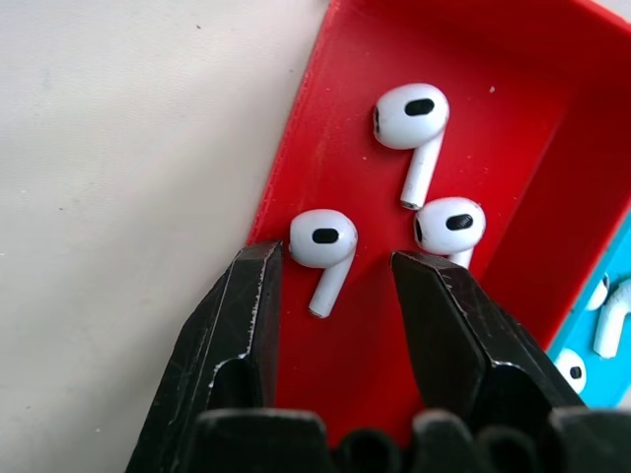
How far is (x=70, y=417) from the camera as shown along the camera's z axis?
4.24 inches

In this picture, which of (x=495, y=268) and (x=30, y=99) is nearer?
(x=30, y=99)

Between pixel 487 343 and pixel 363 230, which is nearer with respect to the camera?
pixel 487 343

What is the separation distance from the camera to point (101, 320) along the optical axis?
4.08 inches

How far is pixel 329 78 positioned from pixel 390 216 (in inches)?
1.55

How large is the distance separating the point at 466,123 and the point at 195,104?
70 mm

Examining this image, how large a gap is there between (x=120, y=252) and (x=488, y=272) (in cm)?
10.3

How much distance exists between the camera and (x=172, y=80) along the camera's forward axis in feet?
0.31

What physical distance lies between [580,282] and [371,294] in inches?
1.98

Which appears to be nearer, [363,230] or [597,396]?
[363,230]

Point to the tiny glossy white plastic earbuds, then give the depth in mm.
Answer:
(323,242), 94 mm

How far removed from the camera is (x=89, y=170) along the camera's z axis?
0.10 metres

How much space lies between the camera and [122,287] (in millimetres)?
103

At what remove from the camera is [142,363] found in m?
0.11

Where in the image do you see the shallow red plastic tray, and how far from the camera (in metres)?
(433, 58), 0.096 metres

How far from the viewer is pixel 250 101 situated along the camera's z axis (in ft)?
0.32

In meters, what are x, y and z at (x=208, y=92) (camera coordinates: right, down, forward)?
(-0.025, -0.035, 0.096)

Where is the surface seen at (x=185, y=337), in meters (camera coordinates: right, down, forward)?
(-0.021, 0.017, 0.066)

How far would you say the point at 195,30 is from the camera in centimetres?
9.3
